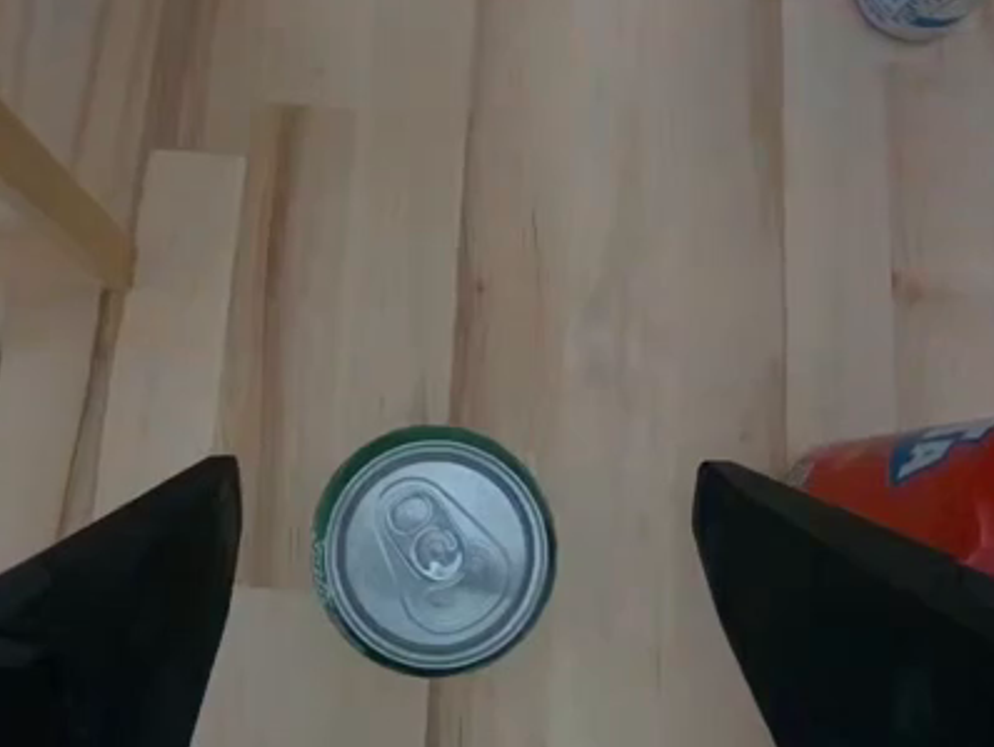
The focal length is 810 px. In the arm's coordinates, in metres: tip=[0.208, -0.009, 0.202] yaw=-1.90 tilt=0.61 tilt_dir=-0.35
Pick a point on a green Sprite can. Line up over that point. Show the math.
Green Sprite can: at (435, 543)
Going straight down, the gripper lands at: (453, 540)
Offset right in the image ≈ -0.004 m
Offset up in the image ≈ 0.000 m
Image right, in the arm's axes = (cos(yaw), sin(yaw)) = (cos(-1.90), sin(-1.90)) = (-0.323, -0.946)
Image up, in the arm's axes = (-sin(yaw), cos(yaw)) = (0.946, -0.323)
Move = offset right · image right + offset up · image up = -0.004 · (-0.323, -0.946) + 0.000 · (0.946, -0.323) = (0.001, 0.004) m
Goal = tip + move = (0.208, -0.009) + (0.001, 0.004) = (0.209, -0.005) m
Distance to move = √(0.001² + 0.004²) = 0.004 m
Lined up already (within 0.02 m)? 0.004 < 0.02, so yes
